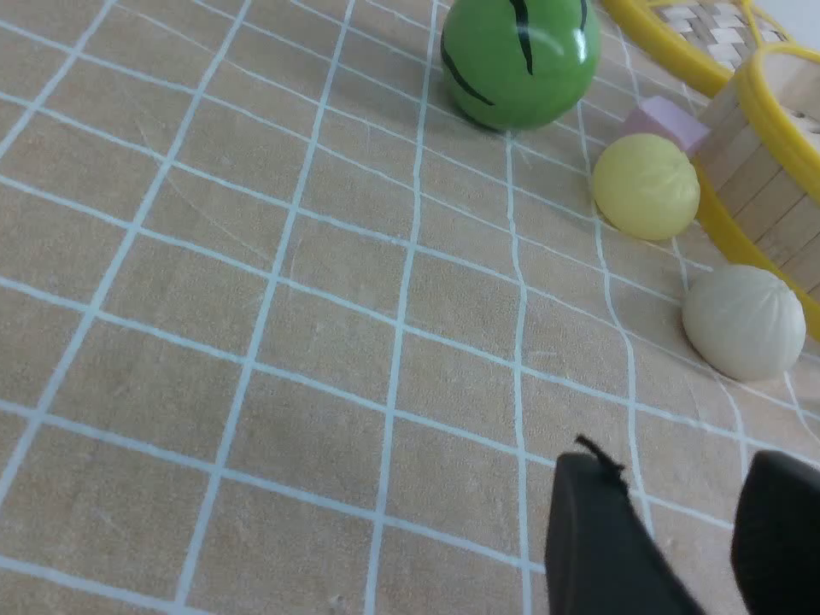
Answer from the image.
**Wider than 5 inches? I mean the off-white bun located at <743, 321>.
(A) Yes
(B) No**
B

**Can you estimate how far the yellow bun located at <647, 187> is from the off-white bun located at <743, 321>?
(A) 5.8 inches
(B) 21.3 inches
(C) 11.1 inches
(D) 3.0 inches**
D

